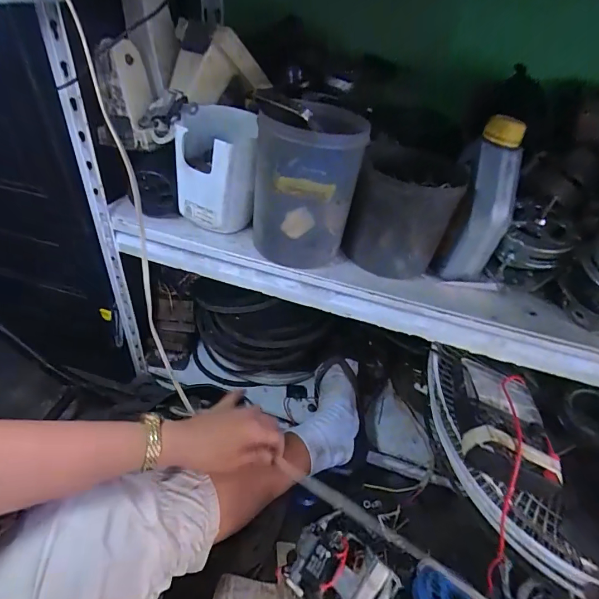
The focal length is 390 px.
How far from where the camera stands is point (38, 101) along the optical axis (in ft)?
1.646

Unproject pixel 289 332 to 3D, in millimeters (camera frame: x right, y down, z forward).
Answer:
(-19, 60, 711)

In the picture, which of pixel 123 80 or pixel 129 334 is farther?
pixel 129 334

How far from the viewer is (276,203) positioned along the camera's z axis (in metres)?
0.493

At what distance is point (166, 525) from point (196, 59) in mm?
575

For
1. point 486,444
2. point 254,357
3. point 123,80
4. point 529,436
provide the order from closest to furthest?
point 486,444
point 529,436
point 123,80
point 254,357

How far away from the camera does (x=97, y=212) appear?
576 mm

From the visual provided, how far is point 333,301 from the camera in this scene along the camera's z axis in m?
0.530

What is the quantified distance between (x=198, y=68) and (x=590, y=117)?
563 mm

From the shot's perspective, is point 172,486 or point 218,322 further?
point 218,322

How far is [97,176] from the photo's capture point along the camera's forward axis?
539 mm

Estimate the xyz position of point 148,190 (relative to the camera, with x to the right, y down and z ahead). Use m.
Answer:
(-0.222, -0.160, 0.572)

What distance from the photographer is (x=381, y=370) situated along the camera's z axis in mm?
794

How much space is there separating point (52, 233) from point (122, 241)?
0.148m

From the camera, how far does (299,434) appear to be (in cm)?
61.7

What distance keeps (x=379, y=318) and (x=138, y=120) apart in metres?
0.441

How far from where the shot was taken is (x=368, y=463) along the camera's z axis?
2.363 ft

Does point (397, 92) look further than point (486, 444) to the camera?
Yes

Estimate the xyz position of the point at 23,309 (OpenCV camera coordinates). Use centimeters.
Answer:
(-55.3, 2.1, 78.2)

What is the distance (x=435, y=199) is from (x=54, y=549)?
0.512 m

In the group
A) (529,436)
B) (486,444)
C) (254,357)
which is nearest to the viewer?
(486,444)

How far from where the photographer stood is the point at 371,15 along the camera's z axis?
1.976 feet

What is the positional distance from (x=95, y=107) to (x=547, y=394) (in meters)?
0.723
